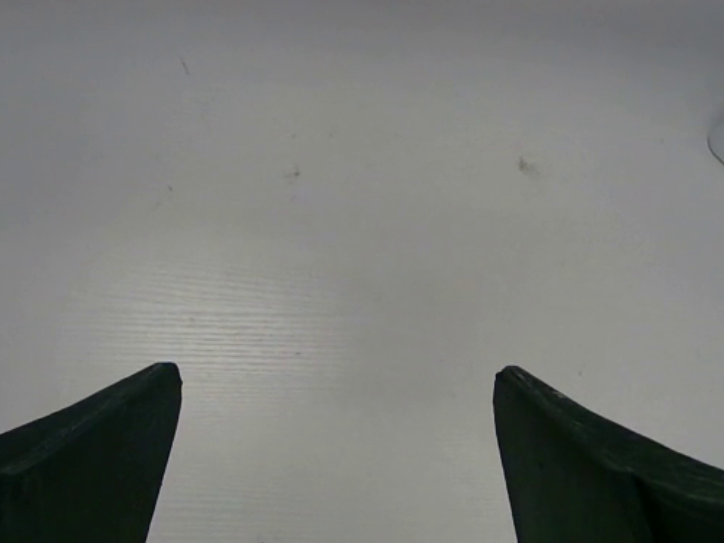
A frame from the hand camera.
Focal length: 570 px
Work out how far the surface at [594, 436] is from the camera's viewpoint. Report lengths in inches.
3.7 in.
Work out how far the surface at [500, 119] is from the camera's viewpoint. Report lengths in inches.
19.7 in.
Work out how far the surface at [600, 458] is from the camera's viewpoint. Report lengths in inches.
3.3 in.
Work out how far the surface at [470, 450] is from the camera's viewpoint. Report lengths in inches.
15.1 in.
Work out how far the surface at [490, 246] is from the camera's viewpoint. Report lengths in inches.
17.7 in.
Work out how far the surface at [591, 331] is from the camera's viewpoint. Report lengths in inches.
17.1 in.
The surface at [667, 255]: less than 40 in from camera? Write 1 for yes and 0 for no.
1
